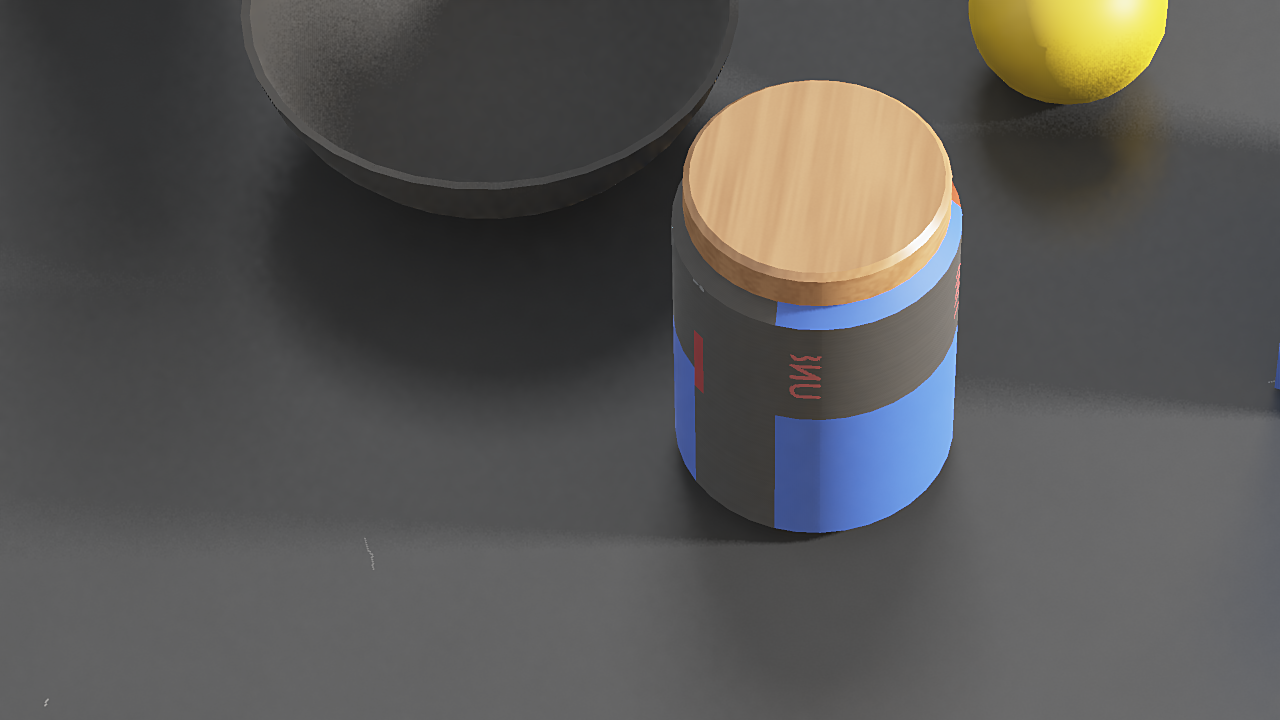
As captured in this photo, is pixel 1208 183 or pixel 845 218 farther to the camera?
pixel 1208 183

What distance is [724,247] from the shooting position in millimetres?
1611

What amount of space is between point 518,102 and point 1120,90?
0.20 m

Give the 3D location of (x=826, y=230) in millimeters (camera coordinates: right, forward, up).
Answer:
(56, 1614, 39)

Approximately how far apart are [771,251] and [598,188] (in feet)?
0.48

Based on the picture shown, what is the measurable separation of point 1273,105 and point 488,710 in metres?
0.36

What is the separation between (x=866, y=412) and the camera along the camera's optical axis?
165.0 cm

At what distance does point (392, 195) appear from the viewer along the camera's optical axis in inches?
68.59

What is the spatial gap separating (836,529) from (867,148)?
0.430 ft

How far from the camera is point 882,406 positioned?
64.99 inches

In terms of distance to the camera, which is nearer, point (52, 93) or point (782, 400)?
point (782, 400)

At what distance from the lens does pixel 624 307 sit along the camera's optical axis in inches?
69.30

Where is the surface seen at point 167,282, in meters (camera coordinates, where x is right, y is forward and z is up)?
(-0.156, 1.770, 0.026)

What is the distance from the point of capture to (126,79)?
1.83 m

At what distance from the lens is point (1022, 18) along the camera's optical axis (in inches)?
69.83

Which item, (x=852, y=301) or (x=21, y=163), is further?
(x=21, y=163)

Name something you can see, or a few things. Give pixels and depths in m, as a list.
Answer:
- bowl [488,92]: 1.817 m

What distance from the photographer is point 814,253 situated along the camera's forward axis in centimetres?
160.8
